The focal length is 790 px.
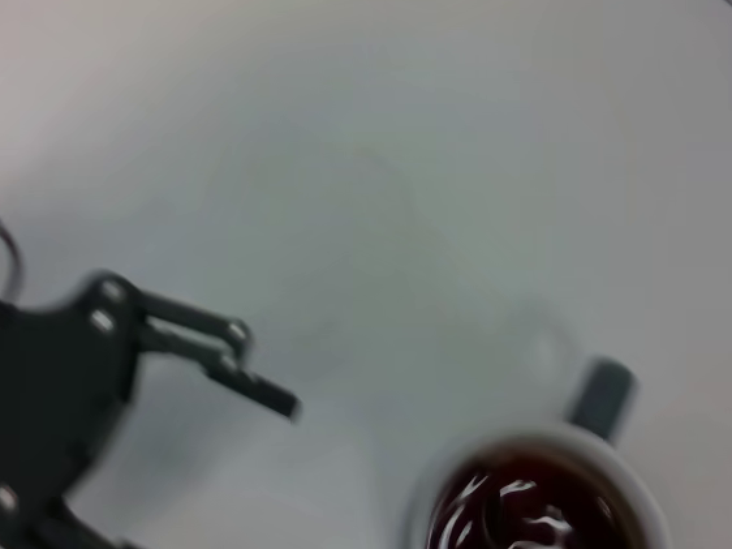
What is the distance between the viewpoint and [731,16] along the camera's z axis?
0.41 m

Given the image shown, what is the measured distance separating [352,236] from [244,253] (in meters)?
0.05

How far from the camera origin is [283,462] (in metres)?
0.34

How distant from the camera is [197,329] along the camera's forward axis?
0.831 ft

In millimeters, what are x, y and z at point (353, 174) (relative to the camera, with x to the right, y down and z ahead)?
(-6, -50, 396)

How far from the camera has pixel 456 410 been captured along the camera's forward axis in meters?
0.35

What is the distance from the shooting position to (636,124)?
0.39 m

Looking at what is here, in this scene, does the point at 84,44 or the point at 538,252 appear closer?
the point at 538,252

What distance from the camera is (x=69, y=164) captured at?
411 mm

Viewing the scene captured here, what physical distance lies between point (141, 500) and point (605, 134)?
0.907ft

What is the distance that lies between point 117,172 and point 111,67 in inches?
2.61

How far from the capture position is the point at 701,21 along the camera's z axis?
0.41 meters

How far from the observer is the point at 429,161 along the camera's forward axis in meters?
0.40

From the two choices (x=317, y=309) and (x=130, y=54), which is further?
(x=130, y=54)

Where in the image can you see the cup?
(538, 530)

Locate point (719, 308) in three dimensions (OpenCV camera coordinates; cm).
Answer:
(15.7, 1.5, 35.5)

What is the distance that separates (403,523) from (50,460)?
151mm
